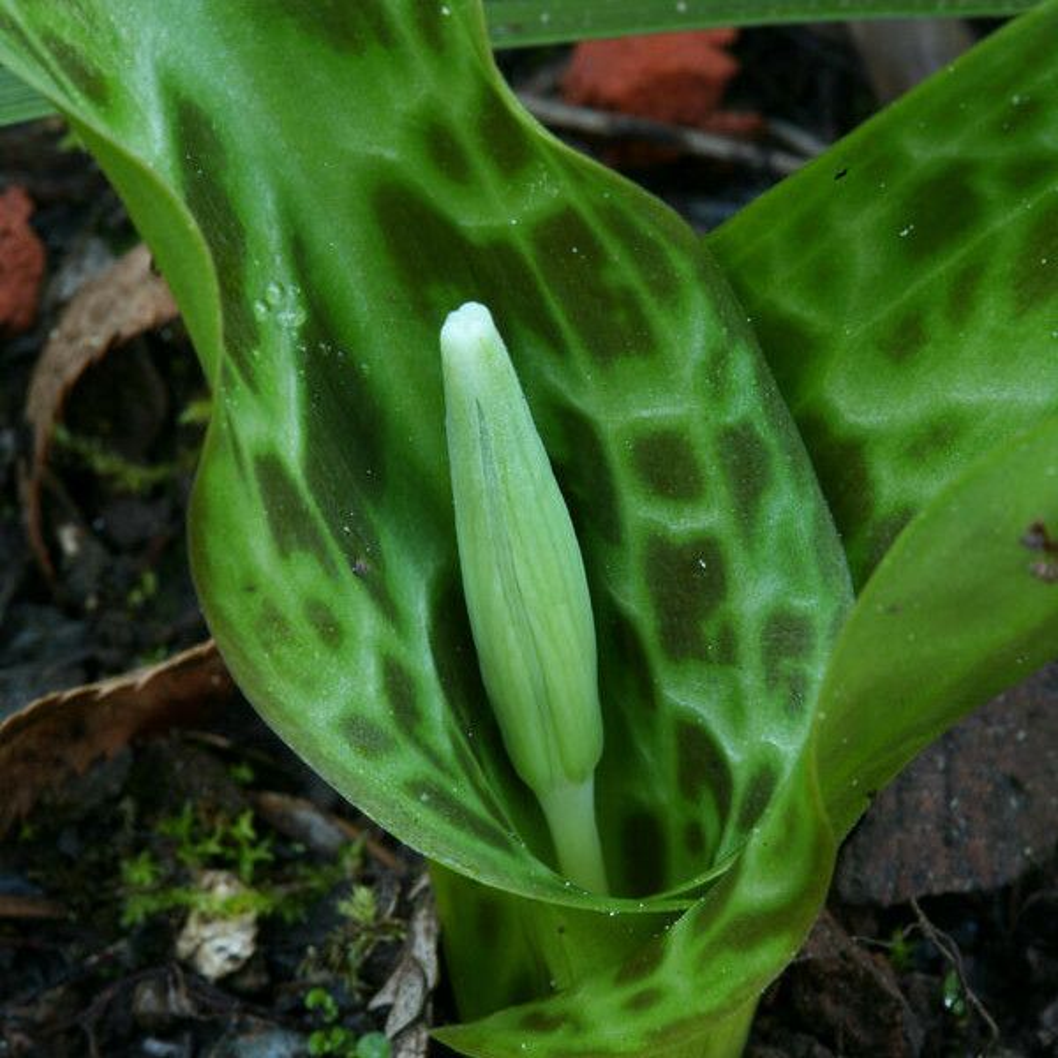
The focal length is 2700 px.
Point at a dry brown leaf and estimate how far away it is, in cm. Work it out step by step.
Position in the image: (81, 350)
Endpoints: (36, 554), (141, 247)
Size in the image = sqrt((141 - 36)**2 + (554 - 247)**2) = 324 px
True size ~ 2.7 cm
Depth = focal length * true size / size in the image = 2700 * 2.7 / 324 = 22.5 cm
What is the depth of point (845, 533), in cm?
17.3
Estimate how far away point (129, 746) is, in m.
0.21
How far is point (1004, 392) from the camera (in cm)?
16.7
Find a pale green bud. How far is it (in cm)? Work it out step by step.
Position in the image: (526, 589)
Endpoints: (468, 304), (584, 886)
Size in the image = sqrt((584 - 468)**2 + (886 - 304)**2) = 593 px
True size ~ 3.7 cm
Depth = focal length * true size / size in the image = 2700 * 3.7 / 593 = 16.8 cm
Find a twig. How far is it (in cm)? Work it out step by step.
Position in the image: (656, 134)
Endpoints: (522, 103), (801, 163)
Size in the image = sqrt((801 - 522)**2 + (163 - 103)**2) = 285 px
True size ~ 2.6 cm
Depth = focal length * true size / size in the image = 2700 * 2.6 / 285 = 24.6 cm
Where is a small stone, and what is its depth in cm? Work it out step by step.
Position in the image: (660, 78)
Endpoints: (568, 69), (759, 119)
Size in the image = sqrt((759 - 568)**2 + (119 - 69)**2) = 197 px
True size ~ 1.8 cm
Depth = focal length * true size / size in the image = 2700 * 1.8 / 197 = 24.7 cm
